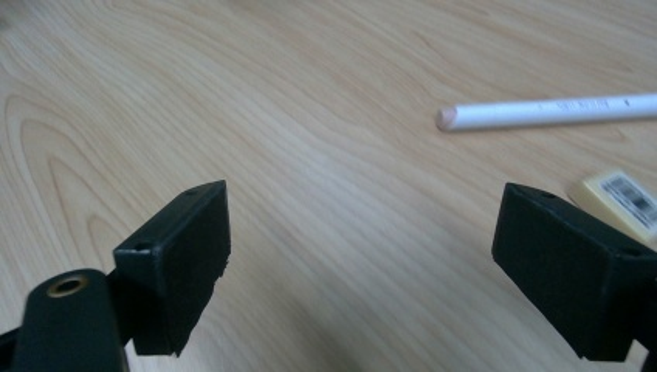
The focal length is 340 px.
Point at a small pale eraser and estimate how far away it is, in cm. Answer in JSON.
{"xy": [625, 196], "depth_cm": 14.4}
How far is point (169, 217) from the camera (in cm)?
7.3
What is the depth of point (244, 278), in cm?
13.8
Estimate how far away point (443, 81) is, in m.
0.207
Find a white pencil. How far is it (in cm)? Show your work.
Position in the image: (550, 112)
Edges: (545, 99), (547, 124)
Size in pixels = √((547 − 545)² + (124 − 99)²) = 25 px
Actual size ≈ 1.3 cm
Distance from the camera = focal length × actual size ÷ size in pixels = 340 × 1.3 ÷ 25 = 17.7 cm
